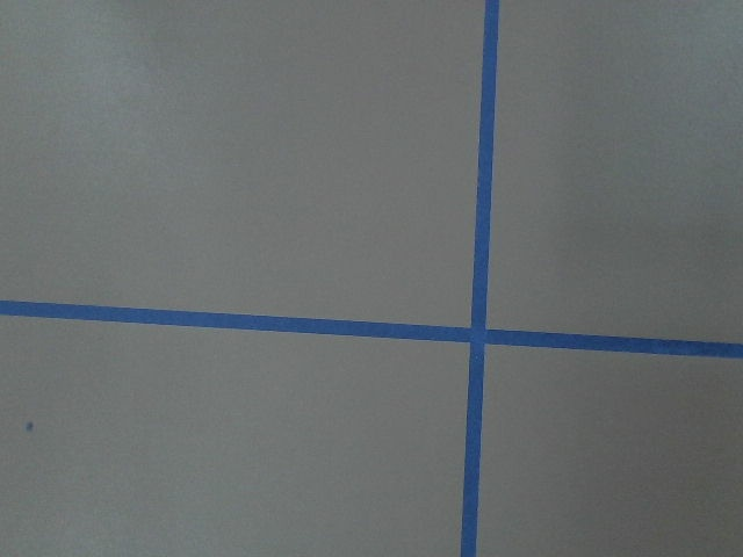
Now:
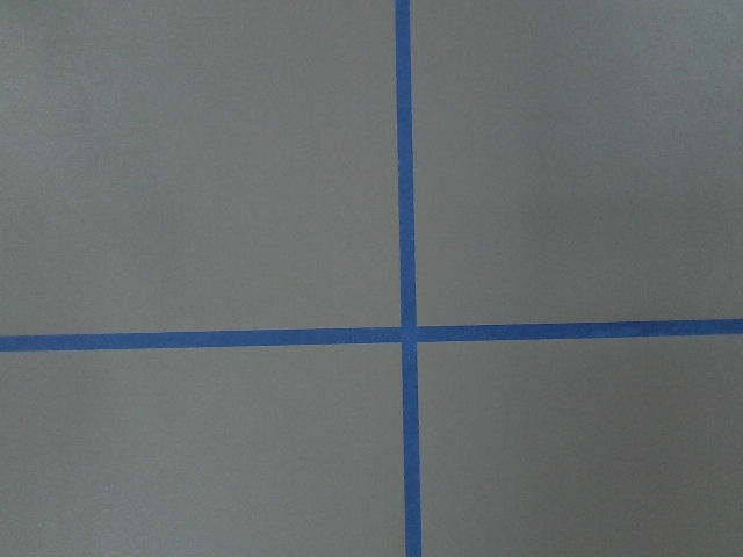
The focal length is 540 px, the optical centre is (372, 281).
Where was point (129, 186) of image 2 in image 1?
[224, 177]
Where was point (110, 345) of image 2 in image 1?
[195, 324]
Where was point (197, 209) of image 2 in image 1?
[286, 203]
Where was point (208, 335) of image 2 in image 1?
[287, 322]
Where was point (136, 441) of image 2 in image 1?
[212, 417]
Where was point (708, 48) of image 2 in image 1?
out of view
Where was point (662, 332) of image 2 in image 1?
[721, 352]
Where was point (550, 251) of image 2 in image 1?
[618, 266]
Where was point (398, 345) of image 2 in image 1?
[467, 345]
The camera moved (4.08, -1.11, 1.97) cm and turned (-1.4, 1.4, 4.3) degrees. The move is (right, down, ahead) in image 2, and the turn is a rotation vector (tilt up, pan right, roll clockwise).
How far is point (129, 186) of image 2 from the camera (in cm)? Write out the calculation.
Match in image 1: (224, 177)
Lens distortion: small
Without the rotation = (224, 177) rotated by (1.4, -1.4, -4.3) degrees = (201, 175)
Shift in x = 201 - 129 = 72 px
Pixels from centre = 201 - 372 = -171 px
Depth = (focal length × move right - pixels from centre × move ahead) / shift = (540 × 4.08 - (-171) × 1.97) / 72 = (2203.2 - (-336.87)) / 72 = 2540.07 / 72 = 35.3 cm
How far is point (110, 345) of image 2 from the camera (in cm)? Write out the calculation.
Match in image 1: (195, 324)
Lens distortion: small
Without the rotation = (195, 324) rotated by (1.4, -1.4, -4.3) degrees = (184, 325)
Shift in x = 184 - 110 = 74 px
Pixels from centre = 184 - 372 = -188 px
Depth = (focal length × move right - pixels from centre × move ahead) / shift = (540 × 4.08 - (-188) × 1.97) / 74 = (2203.2 - (-370.36)) / 74 = 2573.56 / 74 = 34.8 cm
